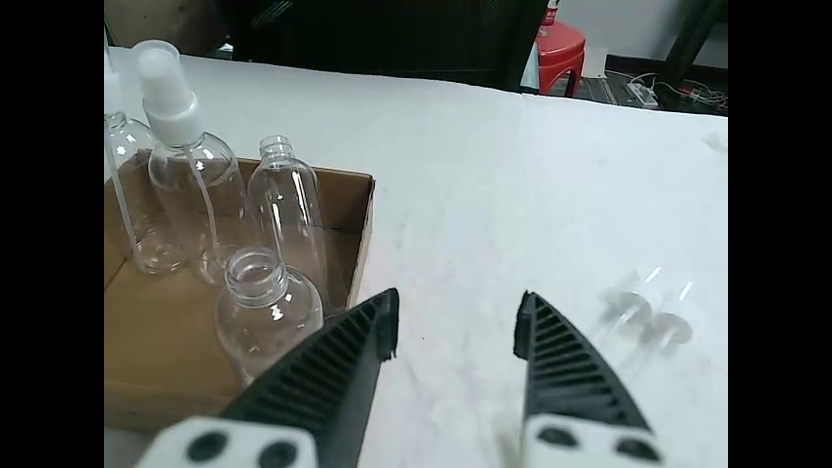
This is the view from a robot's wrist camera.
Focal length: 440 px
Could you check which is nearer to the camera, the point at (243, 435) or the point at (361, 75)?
the point at (243, 435)
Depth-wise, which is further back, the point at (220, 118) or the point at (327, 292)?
the point at (220, 118)
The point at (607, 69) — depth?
2.280 metres
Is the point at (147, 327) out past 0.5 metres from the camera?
no
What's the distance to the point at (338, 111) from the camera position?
0.450 metres
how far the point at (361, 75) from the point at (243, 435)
0.480 metres
